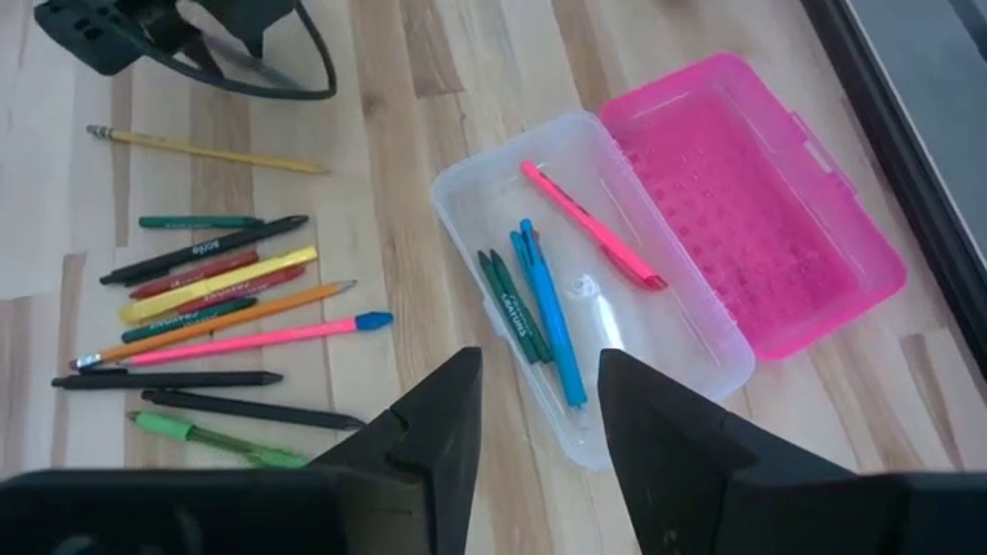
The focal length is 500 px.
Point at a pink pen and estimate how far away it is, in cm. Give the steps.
Pixel: (625, 259)
Edges: (522, 163), (658, 289)
Size in pixels = √((658 - 522)² + (289 - 163)²) = 185 px
True size ≈ 13.4 cm
Distance = focal length · true size / size in pixels = 500 · 13.4 / 185 = 36.2 cm
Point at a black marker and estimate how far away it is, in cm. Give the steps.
Pixel: (145, 270)
Edges: (104, 283), (307, 218)
Size in pixels = √((307 - 104)² + (283 - 218)²) = 213 px
True size ≈ 14.3 cm
Distance = focal length · true size / size in pixels = 500 · 14.3 / 213 = 33.6 cm
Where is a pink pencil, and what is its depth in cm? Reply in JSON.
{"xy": [364, 322], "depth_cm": 33.9}
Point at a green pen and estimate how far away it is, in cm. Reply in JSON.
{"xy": [162, 424], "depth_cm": 31.2}
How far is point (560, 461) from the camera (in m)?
0.32
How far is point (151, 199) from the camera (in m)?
0.37
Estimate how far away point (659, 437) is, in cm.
7.6
